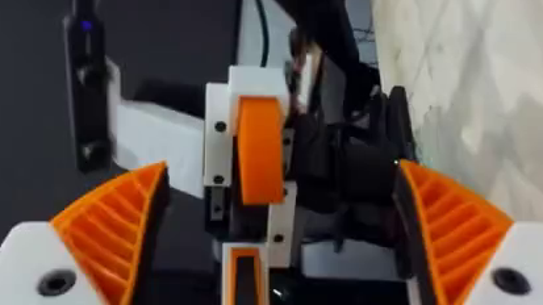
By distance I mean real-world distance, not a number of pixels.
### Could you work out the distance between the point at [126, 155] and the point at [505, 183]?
281 mm

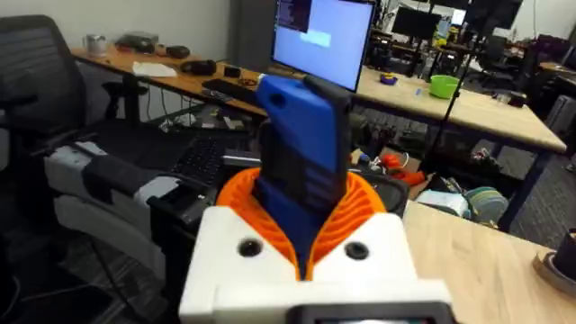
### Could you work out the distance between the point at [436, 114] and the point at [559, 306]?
1592 mm

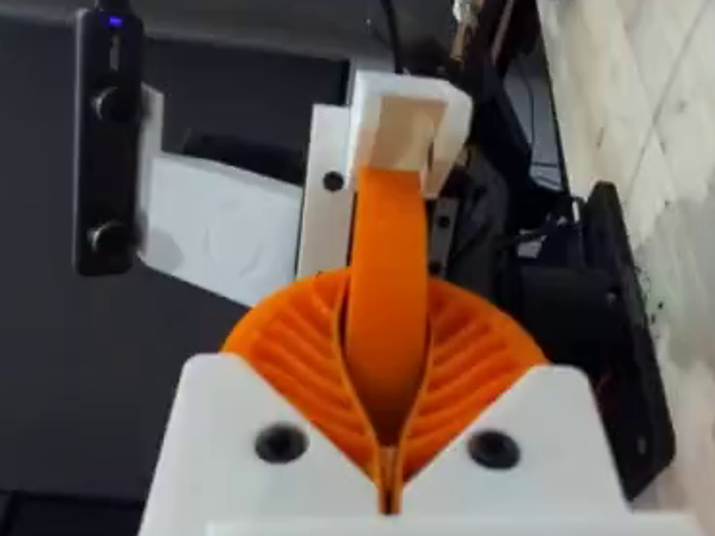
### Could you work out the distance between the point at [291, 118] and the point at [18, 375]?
1579 mm

